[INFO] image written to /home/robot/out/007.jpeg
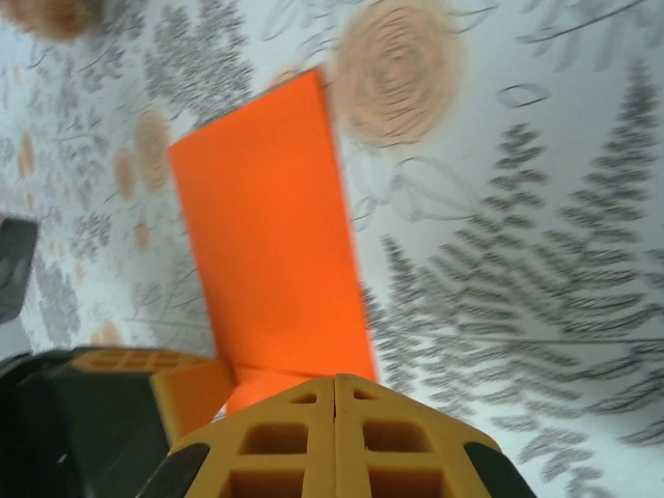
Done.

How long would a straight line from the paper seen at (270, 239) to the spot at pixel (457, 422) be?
Just about 102 millimeters.

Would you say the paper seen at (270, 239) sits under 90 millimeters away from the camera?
No

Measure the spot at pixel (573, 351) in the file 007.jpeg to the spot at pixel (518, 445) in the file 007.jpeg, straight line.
Straight line: 30 millimeters.

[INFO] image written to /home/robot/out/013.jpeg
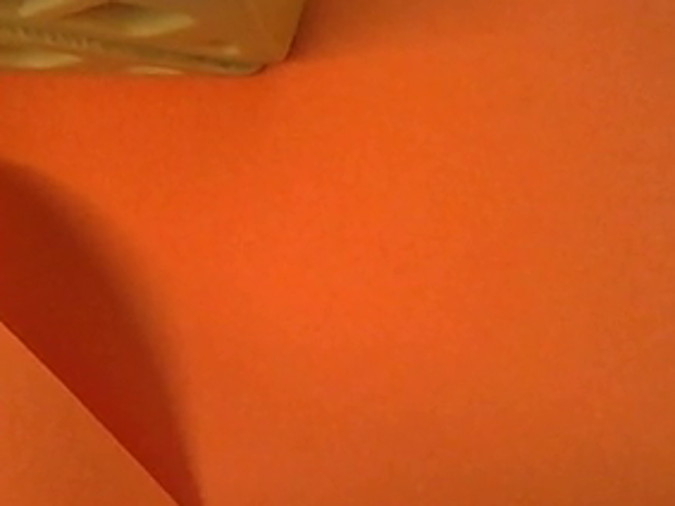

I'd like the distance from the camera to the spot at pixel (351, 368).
Roughly 99 millimeters.

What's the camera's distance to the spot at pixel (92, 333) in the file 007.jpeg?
Maybe 334 millimeters.

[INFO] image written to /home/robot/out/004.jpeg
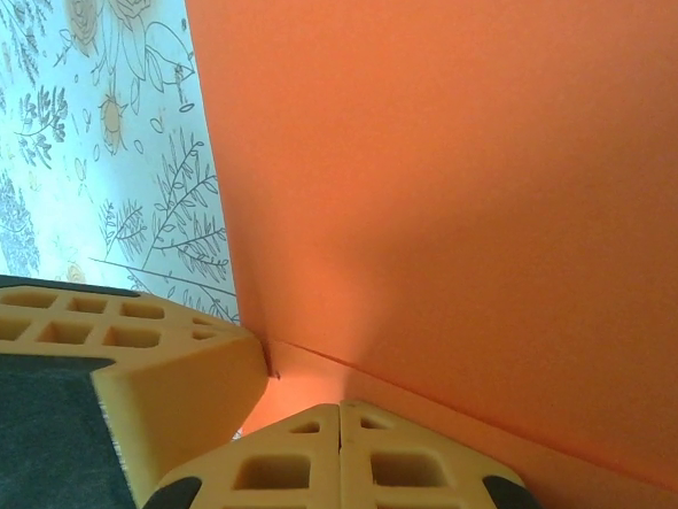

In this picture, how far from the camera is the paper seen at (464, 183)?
Looks like 63 millimeters.

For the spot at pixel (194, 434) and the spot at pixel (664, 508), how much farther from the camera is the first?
Looks like 35 millimeters.

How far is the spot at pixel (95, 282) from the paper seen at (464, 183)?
191 millimeters or so.

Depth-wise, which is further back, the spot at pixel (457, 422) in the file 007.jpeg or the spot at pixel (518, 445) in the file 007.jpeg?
Probably the spot at pixel (518, 445) in the file 007.jpeg.

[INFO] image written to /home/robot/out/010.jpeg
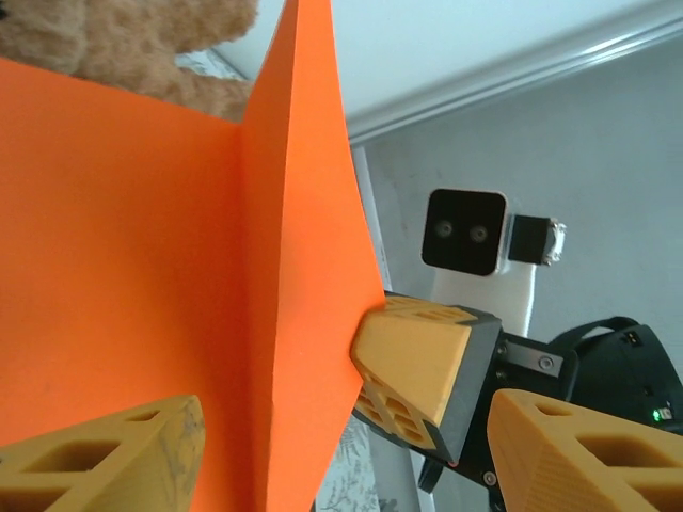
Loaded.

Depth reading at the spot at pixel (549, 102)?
Looks like 776 millimeters.

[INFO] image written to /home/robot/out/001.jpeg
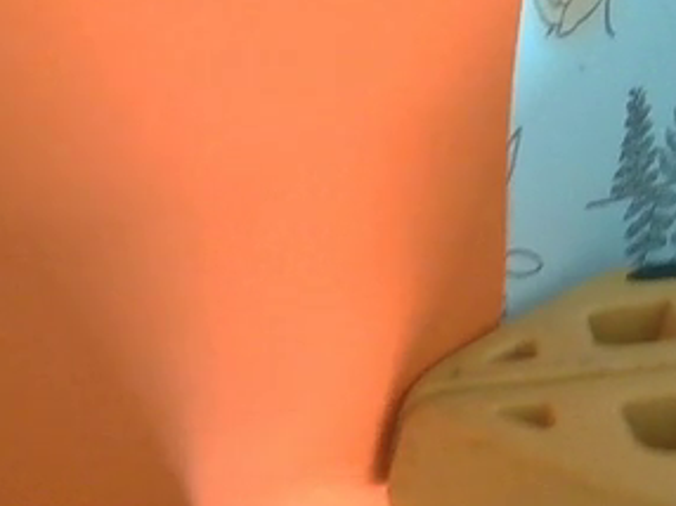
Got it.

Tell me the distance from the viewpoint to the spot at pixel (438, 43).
Close to 98 millimeters.

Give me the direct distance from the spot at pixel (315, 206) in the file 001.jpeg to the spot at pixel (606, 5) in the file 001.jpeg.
They're about 52 millimeters apart.

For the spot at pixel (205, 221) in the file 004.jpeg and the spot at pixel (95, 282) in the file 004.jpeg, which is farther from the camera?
The spot at pixel (95, 282) in the file 004.jpeg is more distant.

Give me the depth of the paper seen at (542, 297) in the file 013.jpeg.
About 98 millimeters from the camera.

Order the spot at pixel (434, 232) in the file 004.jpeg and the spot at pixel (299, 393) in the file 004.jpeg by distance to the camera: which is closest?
The spot at pixel (434, 232) in the file 004.jpeg sits closer.

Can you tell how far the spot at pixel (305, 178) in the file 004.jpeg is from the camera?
It's roughly 86 millimeters from the lens.

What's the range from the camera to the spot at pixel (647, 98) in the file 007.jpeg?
Estimated at 74 millimeters.

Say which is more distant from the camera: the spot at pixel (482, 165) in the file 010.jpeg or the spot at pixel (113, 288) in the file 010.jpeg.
Looks like the spot at pixel (482, 165) in the file 010.jpeg.

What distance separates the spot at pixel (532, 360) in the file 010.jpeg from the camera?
I'd say 185 millimeters.

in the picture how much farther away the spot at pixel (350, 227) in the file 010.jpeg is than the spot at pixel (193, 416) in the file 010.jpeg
Around 36 millimeters, I think.

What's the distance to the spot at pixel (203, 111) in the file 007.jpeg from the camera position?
172 millimeters.

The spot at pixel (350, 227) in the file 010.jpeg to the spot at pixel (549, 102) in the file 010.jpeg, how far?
~809 millimeters

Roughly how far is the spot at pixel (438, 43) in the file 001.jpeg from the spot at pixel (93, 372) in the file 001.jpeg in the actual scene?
Roughly 49 millimeters in a straight line.

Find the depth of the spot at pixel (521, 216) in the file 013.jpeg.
Roughly 101 millimeters.

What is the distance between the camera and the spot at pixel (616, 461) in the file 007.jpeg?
Roughly 87 millimeters.

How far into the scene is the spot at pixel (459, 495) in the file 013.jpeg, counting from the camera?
94 millimeters.

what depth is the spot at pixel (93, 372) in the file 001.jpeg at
It's about 75 millimeters away.

